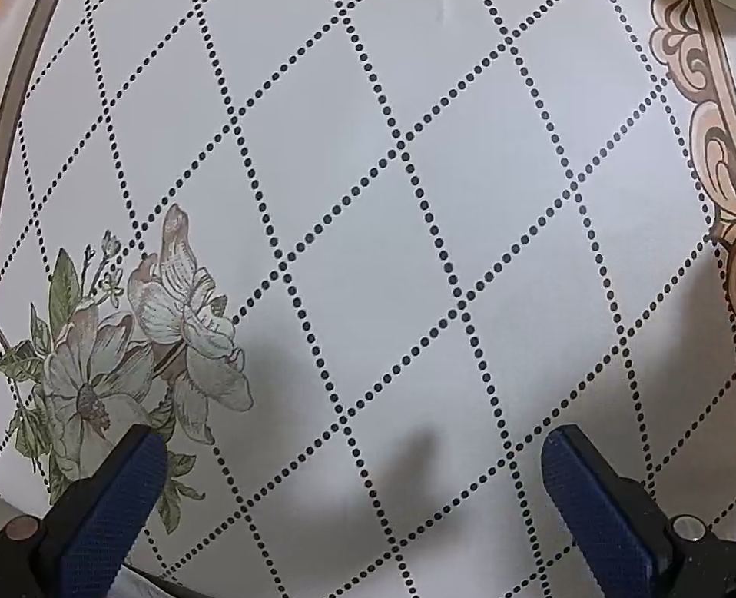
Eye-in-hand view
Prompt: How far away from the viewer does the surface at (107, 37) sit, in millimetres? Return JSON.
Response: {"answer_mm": 173}

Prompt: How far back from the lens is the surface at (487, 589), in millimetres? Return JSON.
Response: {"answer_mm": 172}

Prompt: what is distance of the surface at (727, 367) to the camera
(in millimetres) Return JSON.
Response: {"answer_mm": 155}

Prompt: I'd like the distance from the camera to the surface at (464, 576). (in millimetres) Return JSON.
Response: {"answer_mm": 173}

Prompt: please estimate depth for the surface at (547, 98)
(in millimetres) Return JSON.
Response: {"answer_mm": 156}

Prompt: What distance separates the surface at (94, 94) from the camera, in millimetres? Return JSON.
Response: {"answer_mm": 175}

